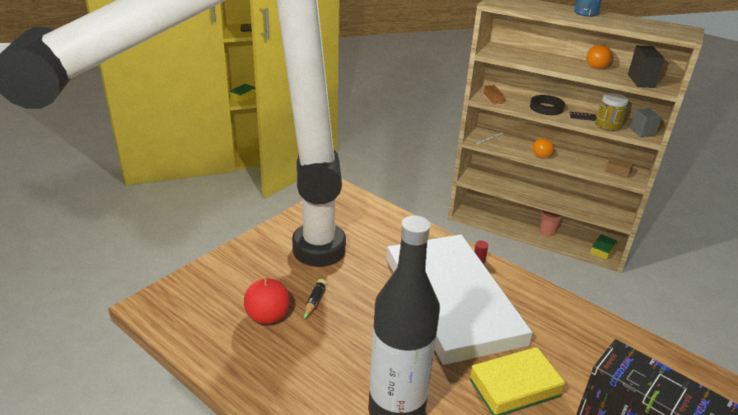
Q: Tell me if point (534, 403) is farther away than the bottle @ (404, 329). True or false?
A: true
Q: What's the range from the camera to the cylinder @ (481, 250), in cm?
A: 106.5 centimetres
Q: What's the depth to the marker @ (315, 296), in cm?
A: 97.1 centimetres
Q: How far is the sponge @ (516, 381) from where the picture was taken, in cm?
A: 83.0 centimetres
